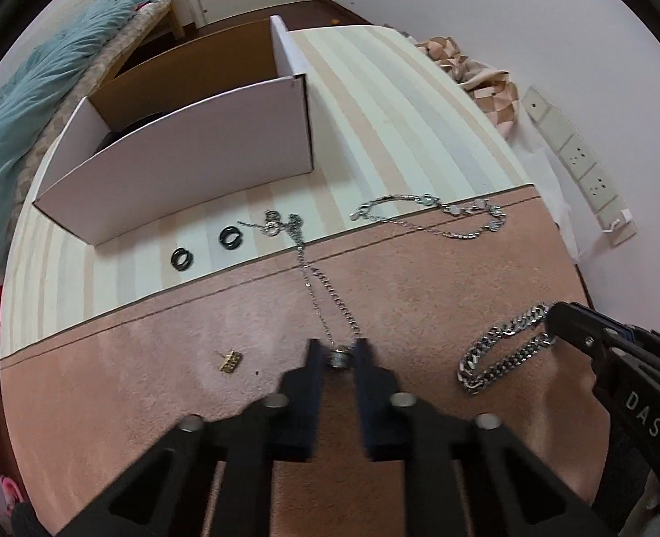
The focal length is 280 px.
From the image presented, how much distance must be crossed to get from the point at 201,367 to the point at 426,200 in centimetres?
16.3

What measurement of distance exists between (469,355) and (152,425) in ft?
0.60

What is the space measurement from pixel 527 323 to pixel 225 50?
274 millimetres

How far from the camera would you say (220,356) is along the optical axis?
0.13 m

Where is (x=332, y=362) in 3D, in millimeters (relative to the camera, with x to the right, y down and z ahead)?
(1, 44, 127)

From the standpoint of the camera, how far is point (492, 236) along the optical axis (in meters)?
0.15

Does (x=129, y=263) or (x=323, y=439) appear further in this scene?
(x=129, y=263)

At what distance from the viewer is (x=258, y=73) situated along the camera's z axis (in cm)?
17.3

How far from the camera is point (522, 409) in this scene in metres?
0.12

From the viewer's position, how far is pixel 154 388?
0.13 meters

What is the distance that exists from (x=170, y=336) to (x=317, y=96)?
21.1cm

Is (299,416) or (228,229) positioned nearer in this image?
(299,416)

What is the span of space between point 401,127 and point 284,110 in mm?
107

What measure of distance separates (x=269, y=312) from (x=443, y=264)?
0.326 ft

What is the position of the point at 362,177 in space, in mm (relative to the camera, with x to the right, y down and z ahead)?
(20, -58, 169)

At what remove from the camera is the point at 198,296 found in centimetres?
14.4

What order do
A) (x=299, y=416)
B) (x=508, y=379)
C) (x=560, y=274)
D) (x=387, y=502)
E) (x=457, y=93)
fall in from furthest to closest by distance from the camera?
(x=457, y=93) > (x=560, y=274) > (x=508, y=379) > (x=387, y=502) > (x=299, y=416)

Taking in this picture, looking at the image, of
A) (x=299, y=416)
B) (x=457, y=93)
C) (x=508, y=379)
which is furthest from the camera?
(x=457, y=93)

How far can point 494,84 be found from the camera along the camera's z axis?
1.563ft

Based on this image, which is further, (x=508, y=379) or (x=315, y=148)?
(x=315, y=148)

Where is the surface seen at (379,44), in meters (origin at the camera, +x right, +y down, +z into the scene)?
(0.057, -0.263, 0.244)

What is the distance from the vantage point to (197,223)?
16.1 cm

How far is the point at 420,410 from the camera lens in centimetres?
7.2
